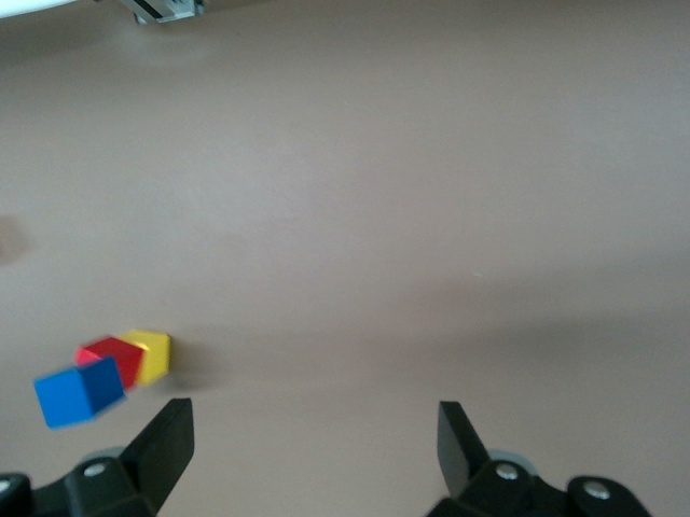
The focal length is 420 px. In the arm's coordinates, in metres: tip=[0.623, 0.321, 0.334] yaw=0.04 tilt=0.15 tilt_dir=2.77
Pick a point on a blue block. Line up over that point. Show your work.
Blue block: pixel (76, 393)
Where the gripper would land: (374, 293)
Error right in the picture ≈ -0.277 m
Error up in the picture ≈ -0.078 m
Picture right, in the arm's axes = (cos(yaw), sin(yaw)) = (cos(0.04), sin(0.04)) = (0.999, 0.040)
Picture up, in the arm's axes = (-sin(yaw), cos(yaw)) = (-0.040, 0.999)
Move = error right * picture right + error up * picture up = -0.277 * (0.999, 0.040) + (-0.078) * (-0.040, 0.999) = (-0.274, -0.089) m
Goal = tip + move = (0.623, 0.321) + (-0.274, -0.089) = (0.349, 0.232) m
Distance to move = sqrt((-0.274)^2 + (-0.089)^2) = 0.288 m
Already lined up (within 0.02 m)? 0.288 >= 0.02, so no
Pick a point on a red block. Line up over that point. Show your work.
Red block: pixel (127, 355)
Where the gripper would land: (374, 293)
Error right in the picture ≈ -0.272 m
Error up in the picture ≈ -0.061 m
Picture right, in the arm's axes = (cos(yaw), sin(yaw)) = (cos(0.04), sin(0.04)) = (0.999, 0.040)
Picture up, in the arm's axes = (-sin(yaw), cos(yaw)) = (-0.040, 0.999)
Move = error right * picture right + error up * picture up = -0.272 * (0.999, 0.040) + (-0.061) * (-0.040, 0.999) = (-0.269, -0.072) m
Goal = tip + move = (0.623, 0.321) + (-0.269, -0.072) = (0.354, 0.249) m
Distance to move = sqrt((-0.269)^2 + (-0.072)^2) = 0.278 m
Already lined up (within 0.02 m)? 0.278 >= 0.02, so no
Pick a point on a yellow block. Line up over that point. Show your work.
Yellow block: pixel (154, 344)
Where the gripper would land: (374, 293)
Error right in the picture ≈ -0.267 m
Error up in the picture ≈ -0.059 m
Picture right, in the arm's axes = (cos(yaw), sin(yaw)) = (cos(0.04), sin(0.04)) = (0.999, 0.040)
Picture up, in the arm's axes = (-sin(yaw), cos(yaw)) = (-0.040, 0.999)
Move = error right * picture right + error up * picture up = -0.267 * (0.999, 0.040) + (-0.059) * (-0.040, 0.999) = (-0.264, -0.070) m
Goal = tip + move = (0.623, 0.321) + (-0.264, -0.070) = (0.359, 0.251) m
Distance to move = sqrt((-0.264)^2 + (-0.070)^2) = 0.273 m
Already lined up (within 0.02 m)? 0.273 >= 0.02, so no
